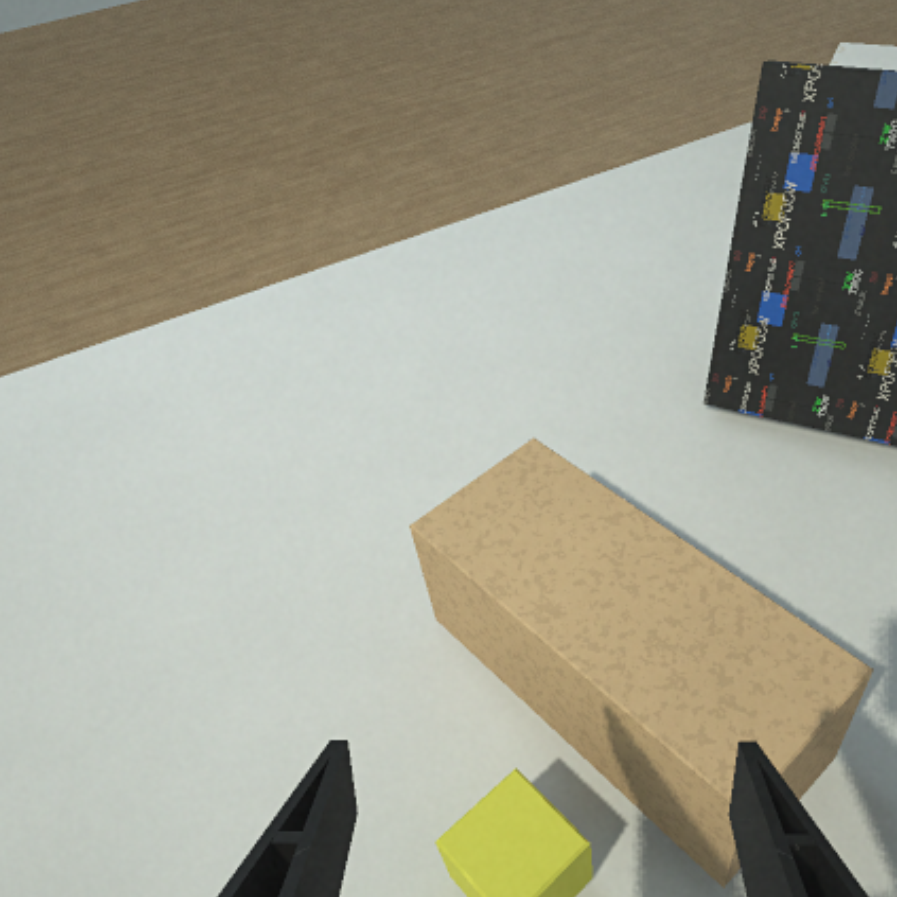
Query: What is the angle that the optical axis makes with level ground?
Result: 43 deg.
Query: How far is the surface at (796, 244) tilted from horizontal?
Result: 72 deg.
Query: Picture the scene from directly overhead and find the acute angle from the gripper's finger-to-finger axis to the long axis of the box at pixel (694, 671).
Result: 46 deg.
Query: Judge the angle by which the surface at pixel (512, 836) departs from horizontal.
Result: 0 deg.
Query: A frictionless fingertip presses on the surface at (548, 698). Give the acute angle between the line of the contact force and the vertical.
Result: 90 deg.
